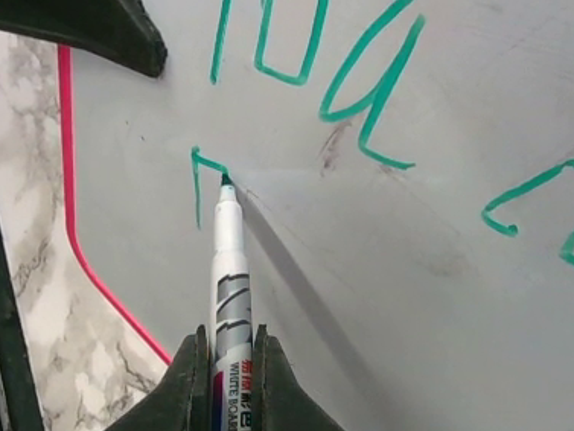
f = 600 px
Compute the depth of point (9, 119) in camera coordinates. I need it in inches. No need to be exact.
17

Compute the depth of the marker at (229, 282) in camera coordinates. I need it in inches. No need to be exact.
6

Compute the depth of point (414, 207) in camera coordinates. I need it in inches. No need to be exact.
6

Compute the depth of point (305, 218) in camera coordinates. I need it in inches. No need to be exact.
7

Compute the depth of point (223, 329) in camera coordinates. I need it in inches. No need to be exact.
5

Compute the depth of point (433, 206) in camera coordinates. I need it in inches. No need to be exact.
5

